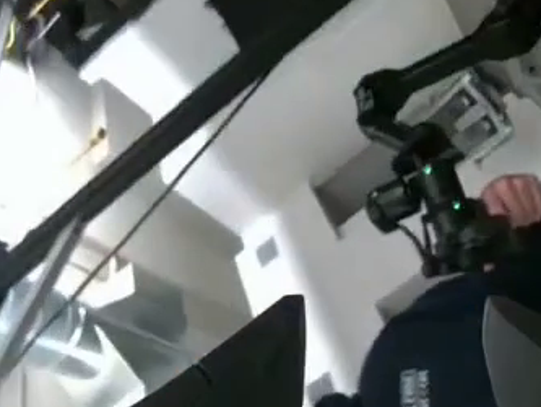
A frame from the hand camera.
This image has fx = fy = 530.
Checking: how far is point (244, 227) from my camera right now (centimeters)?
546.7 centimeters
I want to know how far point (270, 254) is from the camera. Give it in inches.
203.9 inches
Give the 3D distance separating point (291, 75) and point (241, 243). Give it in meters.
1.812 meters
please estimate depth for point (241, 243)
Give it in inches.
214.8 inches
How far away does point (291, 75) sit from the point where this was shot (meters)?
4.507 meters
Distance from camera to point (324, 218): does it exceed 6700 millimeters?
No
